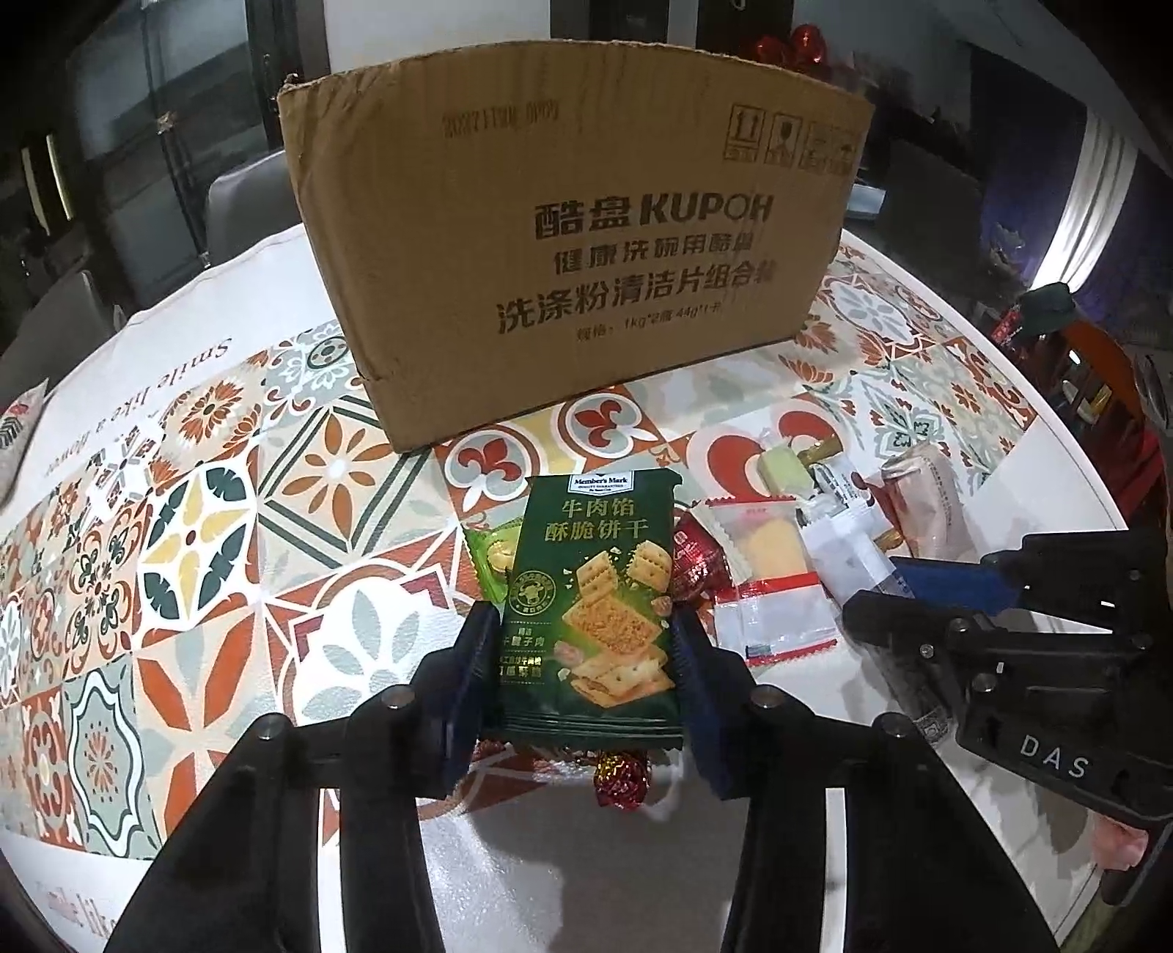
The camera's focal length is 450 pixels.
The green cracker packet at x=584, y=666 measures 4.4 cm across.
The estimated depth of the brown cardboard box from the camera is 12.1 cm.
